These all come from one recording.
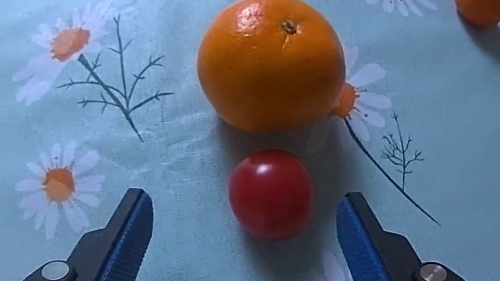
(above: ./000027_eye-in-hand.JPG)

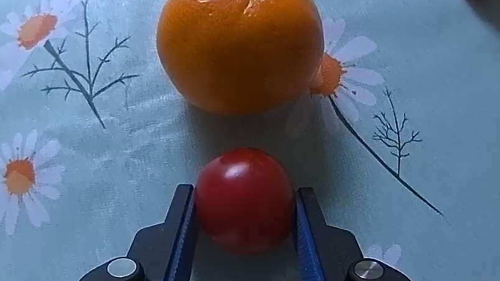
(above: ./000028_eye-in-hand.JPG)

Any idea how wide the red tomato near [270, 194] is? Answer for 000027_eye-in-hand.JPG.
roughly 2.9cm
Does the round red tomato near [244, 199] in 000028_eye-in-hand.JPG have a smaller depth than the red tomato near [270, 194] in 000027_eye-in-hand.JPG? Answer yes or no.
yes
